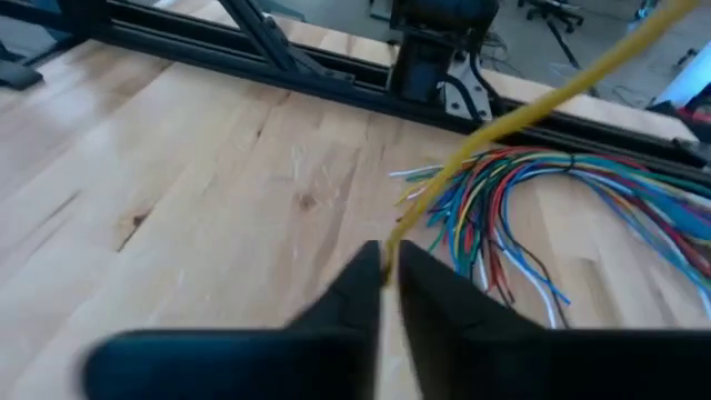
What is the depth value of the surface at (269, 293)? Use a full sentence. The camera sees the surface at (269, 293) at a depth of 22.3 cm.
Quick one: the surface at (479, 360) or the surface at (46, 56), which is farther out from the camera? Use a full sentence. Of the surface at (46, 56) and the surface at (479, 360), the more remote from the camera is the surface at (46, 56).
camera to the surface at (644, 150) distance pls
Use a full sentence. From the viewpoint of this photo, the surface at (644, 150) is 40.5 cm away.
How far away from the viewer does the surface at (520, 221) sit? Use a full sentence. From the viewpoint of this photo, the surface at (520, 221) is 30.8 cm away.
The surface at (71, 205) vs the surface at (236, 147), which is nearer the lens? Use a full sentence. Between the surface at (71, 205) and the surface at (236, 147), the one closer to the camera is the surface at (71, 205).
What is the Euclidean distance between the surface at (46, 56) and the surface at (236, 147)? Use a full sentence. Measured in 3D, the distance from the surface at (46, 56) to the surface at (236, 147) is 22.7 cm.
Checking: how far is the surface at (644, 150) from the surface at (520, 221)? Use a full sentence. A straight line from the surface at (644, 150) to the surface at (520, 221) would be 22.5 cm long.
